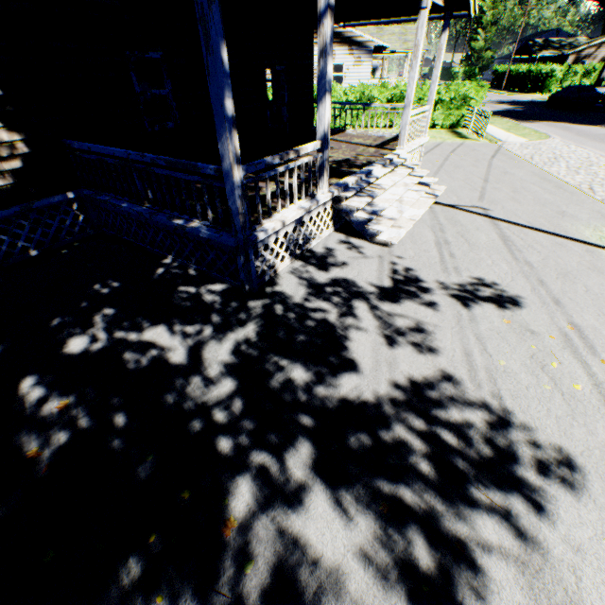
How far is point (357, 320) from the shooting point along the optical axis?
4797mm

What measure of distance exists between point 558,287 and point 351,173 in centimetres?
517

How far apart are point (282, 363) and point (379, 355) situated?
4.44 feet

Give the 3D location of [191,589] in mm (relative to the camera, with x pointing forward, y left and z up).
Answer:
(2342, 860, -2221)

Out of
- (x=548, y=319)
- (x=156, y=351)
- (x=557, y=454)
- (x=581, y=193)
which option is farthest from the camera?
(x=581, y=193)

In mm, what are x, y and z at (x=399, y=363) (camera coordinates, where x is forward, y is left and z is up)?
(4094, -1311, -825)

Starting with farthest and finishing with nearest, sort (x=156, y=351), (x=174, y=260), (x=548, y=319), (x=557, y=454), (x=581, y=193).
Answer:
1. (x=581, y=193)
2. (x=174, y=260)
3. (x=548, y=319)
4. (x=156, y=351)
5. (x=557, y=454)

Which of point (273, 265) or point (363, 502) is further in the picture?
point (273, 265)

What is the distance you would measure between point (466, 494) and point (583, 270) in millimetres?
5497

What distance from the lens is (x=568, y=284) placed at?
551 centimetres

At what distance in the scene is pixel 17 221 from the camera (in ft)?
20.6

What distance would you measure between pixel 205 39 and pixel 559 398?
580 cm

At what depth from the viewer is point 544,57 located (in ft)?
191

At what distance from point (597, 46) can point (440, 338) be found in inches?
3102

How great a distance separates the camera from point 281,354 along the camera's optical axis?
4250mm

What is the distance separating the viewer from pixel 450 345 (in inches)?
171

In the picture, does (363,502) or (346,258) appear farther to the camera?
(346,258)

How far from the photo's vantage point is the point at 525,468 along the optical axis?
300 cm

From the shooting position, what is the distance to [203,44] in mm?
3375

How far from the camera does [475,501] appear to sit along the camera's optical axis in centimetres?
278

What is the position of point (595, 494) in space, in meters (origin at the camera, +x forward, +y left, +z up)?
(2.81, -2.72, -1.79)

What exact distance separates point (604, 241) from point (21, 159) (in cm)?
1244

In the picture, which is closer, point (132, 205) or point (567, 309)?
point (567, 309)
